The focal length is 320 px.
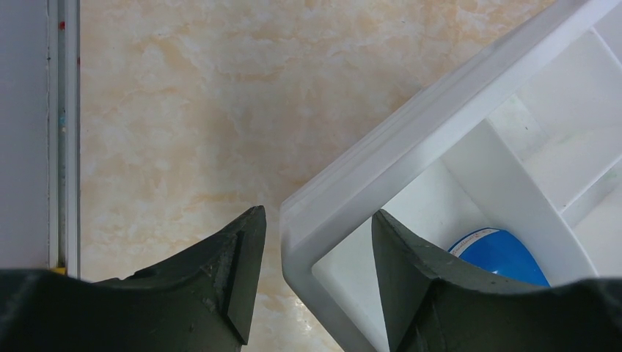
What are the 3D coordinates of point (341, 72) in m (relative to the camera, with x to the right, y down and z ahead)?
(0.030, -0.126, 0.383)

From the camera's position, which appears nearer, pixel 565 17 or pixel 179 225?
pixel 565 17

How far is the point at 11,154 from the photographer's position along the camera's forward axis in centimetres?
33.8

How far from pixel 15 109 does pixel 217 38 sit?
233 mm

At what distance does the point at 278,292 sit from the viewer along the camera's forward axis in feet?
1.21

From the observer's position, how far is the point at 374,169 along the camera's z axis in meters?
0.13

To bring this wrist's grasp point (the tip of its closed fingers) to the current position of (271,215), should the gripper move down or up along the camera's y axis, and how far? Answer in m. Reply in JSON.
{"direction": "down", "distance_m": 0.026}

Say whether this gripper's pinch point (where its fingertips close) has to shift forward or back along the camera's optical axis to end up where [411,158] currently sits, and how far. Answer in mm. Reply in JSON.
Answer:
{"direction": "back", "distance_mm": 34}

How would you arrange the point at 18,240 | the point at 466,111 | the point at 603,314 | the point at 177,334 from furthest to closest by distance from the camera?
the point at 18,240
the point at 466,111
the point at 177,334
the point at 603,314

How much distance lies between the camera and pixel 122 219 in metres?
0.35

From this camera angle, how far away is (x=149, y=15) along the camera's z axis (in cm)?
35.9

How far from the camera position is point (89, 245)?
0.35 m

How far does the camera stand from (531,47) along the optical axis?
0.12m

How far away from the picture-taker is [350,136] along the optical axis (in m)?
0.38

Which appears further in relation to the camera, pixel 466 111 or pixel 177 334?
pixel 466 111

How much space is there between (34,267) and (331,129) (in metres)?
0.39

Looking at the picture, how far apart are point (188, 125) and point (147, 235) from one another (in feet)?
0.43

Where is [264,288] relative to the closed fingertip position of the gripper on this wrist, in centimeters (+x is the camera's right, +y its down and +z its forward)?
(-6.0, 11.1, 21.7)

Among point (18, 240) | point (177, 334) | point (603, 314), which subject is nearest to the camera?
point (603, 314)

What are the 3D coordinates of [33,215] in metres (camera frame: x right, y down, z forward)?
(-0.331, 0.047, 0.367)

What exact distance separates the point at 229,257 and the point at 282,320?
0.31 metres

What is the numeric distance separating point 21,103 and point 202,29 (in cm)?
21.8

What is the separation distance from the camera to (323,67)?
380 millimetres

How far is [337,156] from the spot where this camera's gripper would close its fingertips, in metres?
0.24

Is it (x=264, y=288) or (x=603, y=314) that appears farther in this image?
(x=264, y=288)

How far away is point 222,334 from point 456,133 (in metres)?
0.10

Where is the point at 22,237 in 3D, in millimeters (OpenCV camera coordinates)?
(-330, 69, 352)
